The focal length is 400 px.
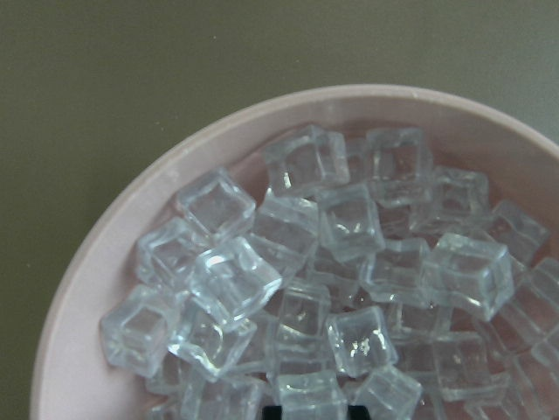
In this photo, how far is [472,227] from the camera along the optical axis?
15.4 centimetres

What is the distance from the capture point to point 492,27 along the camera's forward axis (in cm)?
22.0

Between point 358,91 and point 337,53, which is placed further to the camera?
point 337,53

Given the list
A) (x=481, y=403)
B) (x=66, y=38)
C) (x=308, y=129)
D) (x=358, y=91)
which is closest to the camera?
(x=358, y=91)

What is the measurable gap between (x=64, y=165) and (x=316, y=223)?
14.0 centimetres

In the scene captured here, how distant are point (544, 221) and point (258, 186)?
10.7 centimetres

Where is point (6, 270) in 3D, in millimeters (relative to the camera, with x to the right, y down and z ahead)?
(-143, 32, 210)

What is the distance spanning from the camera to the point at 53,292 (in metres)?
0.211

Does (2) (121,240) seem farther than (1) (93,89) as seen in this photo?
No

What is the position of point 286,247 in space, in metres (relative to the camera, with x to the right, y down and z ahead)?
(0.003, 0.015, 0.160)

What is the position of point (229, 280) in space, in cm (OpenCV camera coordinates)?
(-1.9, 2.7, 15.2)

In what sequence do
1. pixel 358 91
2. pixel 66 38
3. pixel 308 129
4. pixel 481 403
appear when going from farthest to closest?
pixel 66 38
pixel 481 403
pixel 308 129
pixel 358 91

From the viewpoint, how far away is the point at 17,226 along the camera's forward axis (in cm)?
20.9

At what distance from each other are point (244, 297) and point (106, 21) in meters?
0.161

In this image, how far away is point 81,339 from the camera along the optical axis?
0.451 ft

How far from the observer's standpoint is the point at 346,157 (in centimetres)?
15.0

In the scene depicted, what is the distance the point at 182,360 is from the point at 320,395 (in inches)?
2.24

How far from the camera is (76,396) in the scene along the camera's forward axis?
0.139 m

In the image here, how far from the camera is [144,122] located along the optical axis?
8.33 inches

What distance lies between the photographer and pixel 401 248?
161 millimetres

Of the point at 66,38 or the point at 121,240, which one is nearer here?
the point at 121,240

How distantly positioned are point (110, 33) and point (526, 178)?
0.203m

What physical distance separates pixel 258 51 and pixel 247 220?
107 millimetres
